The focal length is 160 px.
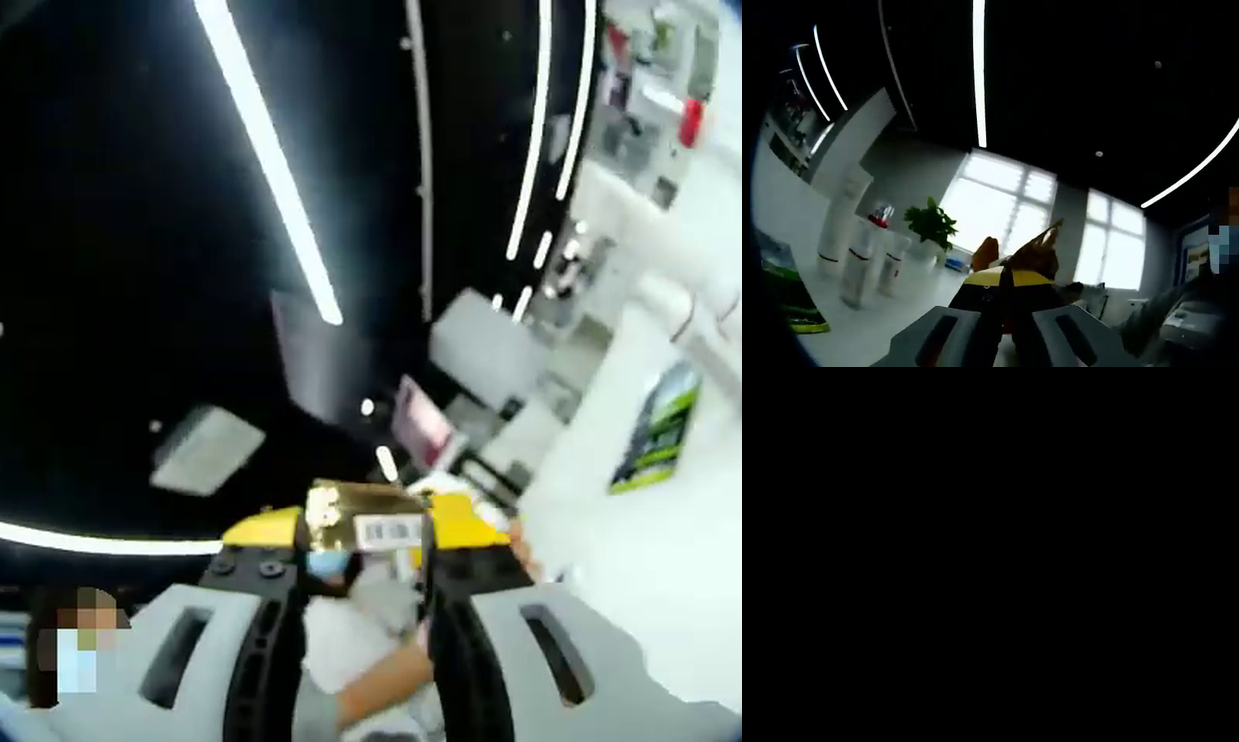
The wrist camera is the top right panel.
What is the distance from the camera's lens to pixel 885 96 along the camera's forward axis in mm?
1984

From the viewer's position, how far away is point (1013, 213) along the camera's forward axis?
8.531ft

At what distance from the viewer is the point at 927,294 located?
32.2cm

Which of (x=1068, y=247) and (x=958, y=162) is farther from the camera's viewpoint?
(x=958, y=162)

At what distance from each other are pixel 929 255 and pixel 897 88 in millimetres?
2878

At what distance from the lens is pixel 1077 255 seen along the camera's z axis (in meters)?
2.319

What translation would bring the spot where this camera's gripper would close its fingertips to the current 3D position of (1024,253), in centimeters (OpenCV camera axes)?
(2.1, 0.0, 0.4)

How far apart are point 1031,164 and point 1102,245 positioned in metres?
2.012

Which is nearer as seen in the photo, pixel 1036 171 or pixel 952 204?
pixel 952 204

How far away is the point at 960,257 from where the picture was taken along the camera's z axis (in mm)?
1068

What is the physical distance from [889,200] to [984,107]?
220.7 centimetres

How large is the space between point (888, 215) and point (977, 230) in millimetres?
2244

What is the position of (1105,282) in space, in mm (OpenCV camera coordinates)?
(1817, 1574, 2123)

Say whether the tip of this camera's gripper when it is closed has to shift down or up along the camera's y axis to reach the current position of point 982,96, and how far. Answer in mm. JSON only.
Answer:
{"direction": "up", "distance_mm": 1268}

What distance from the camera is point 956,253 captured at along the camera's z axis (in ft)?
3.547

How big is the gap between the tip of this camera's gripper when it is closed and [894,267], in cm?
22.8

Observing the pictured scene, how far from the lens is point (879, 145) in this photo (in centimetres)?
279.9

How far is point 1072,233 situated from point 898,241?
2.669 metres

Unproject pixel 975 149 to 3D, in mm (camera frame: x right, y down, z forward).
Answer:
(-540, -852, 3054)

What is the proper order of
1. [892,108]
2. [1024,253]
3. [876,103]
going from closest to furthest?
[1024,253] < [876,103] < [892,108]

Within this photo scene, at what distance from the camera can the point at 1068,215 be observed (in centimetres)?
260.7

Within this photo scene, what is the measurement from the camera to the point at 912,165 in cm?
269.8

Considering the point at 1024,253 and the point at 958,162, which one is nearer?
the point at 1024,253

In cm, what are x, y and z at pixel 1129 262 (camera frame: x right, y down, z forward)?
(251.1, 137.4, 227.0)

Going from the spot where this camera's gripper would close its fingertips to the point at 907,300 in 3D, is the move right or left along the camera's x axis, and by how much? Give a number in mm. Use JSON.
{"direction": "left", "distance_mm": 188}

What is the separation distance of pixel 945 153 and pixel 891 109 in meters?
1.505

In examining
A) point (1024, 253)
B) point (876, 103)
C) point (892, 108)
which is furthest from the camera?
point (892, 108)
